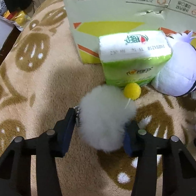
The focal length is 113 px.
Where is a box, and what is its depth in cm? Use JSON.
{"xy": [116, 8], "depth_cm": 7.1}
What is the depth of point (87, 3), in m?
0.066
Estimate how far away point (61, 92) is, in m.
0.146
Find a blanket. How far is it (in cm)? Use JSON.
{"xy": [28, 91], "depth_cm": 16.2}
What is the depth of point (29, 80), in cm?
16.7
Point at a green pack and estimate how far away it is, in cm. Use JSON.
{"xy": [134, 57], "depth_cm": 6.9}
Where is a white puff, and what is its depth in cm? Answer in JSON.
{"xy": [107, 118], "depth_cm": 9.0}
